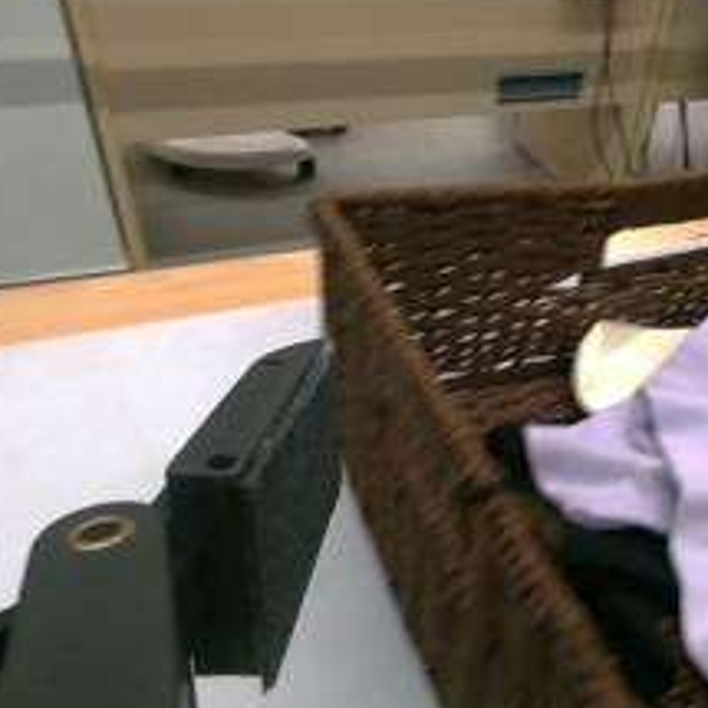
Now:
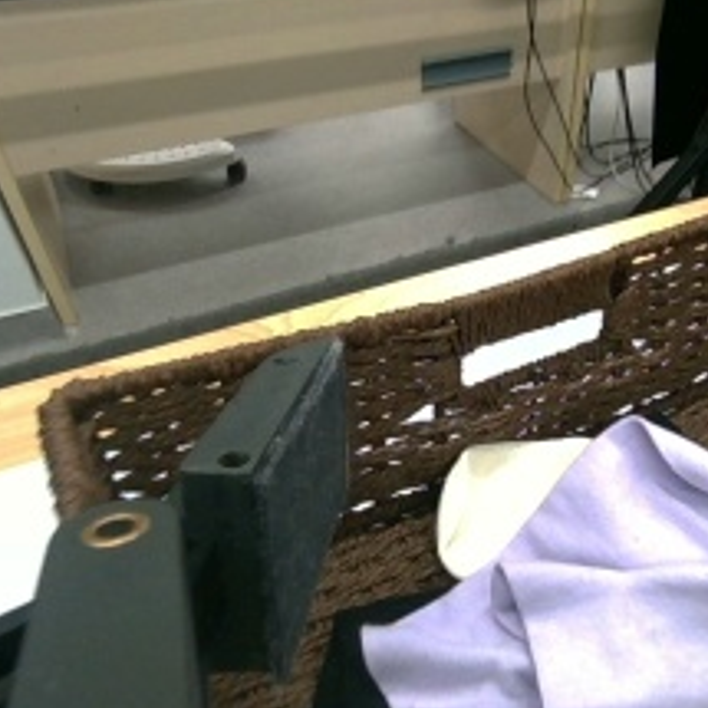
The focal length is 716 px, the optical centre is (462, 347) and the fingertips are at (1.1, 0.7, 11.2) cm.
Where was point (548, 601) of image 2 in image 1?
[679, 421]
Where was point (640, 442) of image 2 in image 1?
out of view
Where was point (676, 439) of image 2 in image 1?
out of view
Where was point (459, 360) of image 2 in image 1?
[606, 237]
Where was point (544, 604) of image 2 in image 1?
[675, 423]
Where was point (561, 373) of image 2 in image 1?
[682, 269]
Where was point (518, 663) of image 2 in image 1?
[653, 464]
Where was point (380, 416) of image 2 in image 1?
[539, 274]
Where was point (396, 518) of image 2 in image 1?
[529, 379]
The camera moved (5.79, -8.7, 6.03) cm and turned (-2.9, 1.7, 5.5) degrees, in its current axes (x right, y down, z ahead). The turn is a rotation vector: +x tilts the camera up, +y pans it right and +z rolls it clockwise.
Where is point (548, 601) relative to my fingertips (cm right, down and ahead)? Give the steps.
In image 1: (679, 421)
Lens distortion: small
Without the rotation = (679, 421) rotated by (2.9, -1.7, -5.5) degrees = (660, 364)
Shift in y = 364 - 601 = -237 px
Pixels from centre = 364 - 347 = 17 px
Depth = (focal length * move down - pixels from centre * move ahead) / shift = (716 * (-8.7) - 17 * 6.03) / (-237) = (-6229.2 - 102.51) / (-237) = -6331.71 / (-237) = 26.7 cm
Right of the camera = (x - centre x) * depth / focal length = (548 - 462) * 26.7 / 716 = 3.2 cm
Down from the camera = (y - centre y) * depth / focal length = (601 - 347) * 26.7 / 716 = 9.5 cm
From the fingertips = (right, down, depth) - fingertips = (3.2, 9.5, 26.7) - (1.1, 0.7, 11.2) = (2.1, 8.8, 15.5) cm
If I closed now, would that point be between the fingertips? no
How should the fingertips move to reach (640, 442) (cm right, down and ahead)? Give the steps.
In image 1: out of view, so can't triangulate
Estimated depth ≈ 29.8 cm
Right of the camera = (x - centre x) * depth / focal length = (640 - 462) * 29.8 / 716 = 7.4 cm
Down from the camera = (y - centre y) * depth / focal length = (442 - 347) * 29.8 / 716 = 4.0 cm
From the fingertips = (right, down, depth) - fingertips = (7.4, 4.0, 29.8) - (1.1, 0.7, 11.2) = (6.3, 3.3, 18.6) cm
If I closed now, would that point be between the fingertips? no
